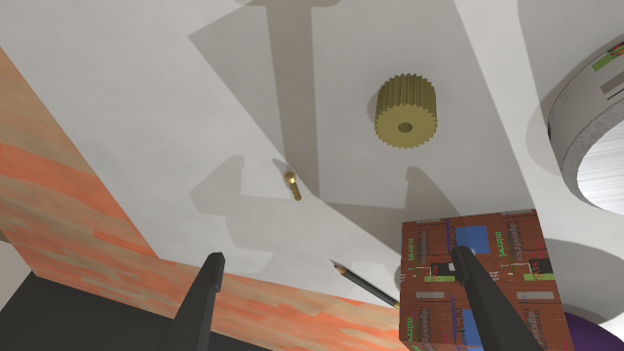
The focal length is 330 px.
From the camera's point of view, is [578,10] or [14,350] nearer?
[578,10]

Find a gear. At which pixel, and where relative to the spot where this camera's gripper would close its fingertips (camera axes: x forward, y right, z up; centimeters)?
[406, 107], offset (0.8, 3.0, 6.0)

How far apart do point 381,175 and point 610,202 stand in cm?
11.1

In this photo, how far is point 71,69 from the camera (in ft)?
0.64

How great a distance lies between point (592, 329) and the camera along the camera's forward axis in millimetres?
269

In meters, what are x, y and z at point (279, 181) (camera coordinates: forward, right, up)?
(0.241, -0.024, -0.005)

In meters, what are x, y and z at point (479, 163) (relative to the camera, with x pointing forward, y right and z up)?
(0.189, 0.096, 0.007)

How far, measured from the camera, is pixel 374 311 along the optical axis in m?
0.41

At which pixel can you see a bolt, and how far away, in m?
(294, 187), 0.234 m

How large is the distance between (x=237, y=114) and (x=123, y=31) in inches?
2.74

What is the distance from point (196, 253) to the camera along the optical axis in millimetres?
379

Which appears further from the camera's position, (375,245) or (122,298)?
(122,298)

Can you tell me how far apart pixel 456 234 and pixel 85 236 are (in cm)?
42.4

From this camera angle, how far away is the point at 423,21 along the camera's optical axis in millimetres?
136

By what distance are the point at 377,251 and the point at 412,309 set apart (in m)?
0.09

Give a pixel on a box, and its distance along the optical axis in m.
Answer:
(503, 256), 0.200 m

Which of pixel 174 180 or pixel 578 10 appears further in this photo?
pixel 174 180

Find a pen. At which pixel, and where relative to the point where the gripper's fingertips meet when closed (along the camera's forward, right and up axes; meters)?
[368, 287], offset (0.208, 0.047, -0.084)

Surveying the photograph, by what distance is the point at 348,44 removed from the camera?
15.0 centimetres

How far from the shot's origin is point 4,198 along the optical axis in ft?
1.21

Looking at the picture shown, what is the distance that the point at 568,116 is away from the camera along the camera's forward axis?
13.5 centimetres
